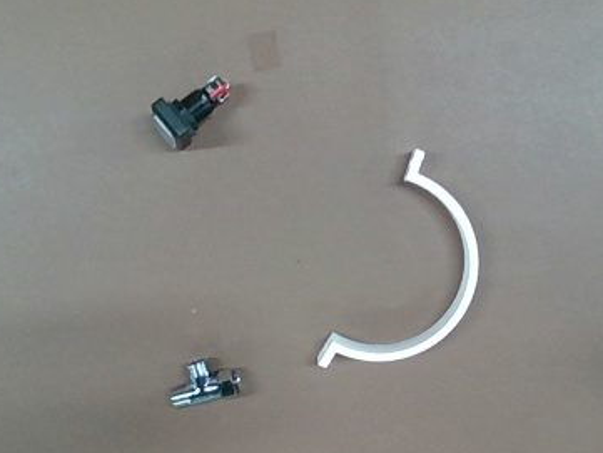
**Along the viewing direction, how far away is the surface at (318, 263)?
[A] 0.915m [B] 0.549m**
[B]

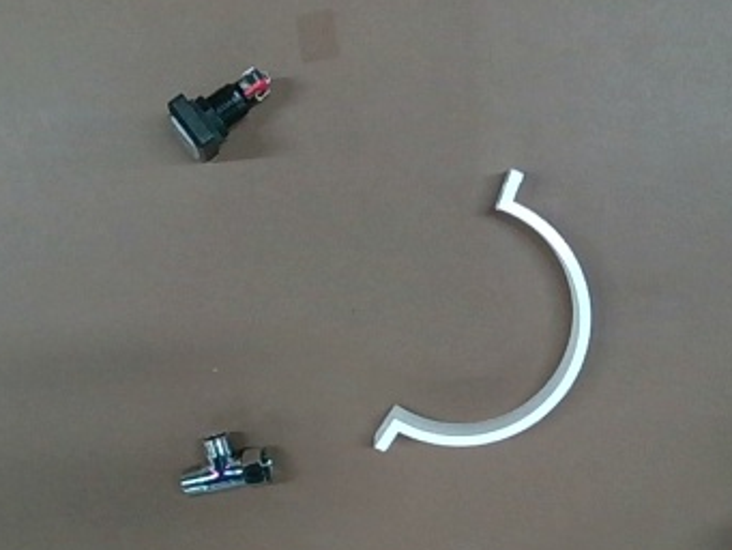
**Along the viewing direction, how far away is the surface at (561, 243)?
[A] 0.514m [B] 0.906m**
[A]

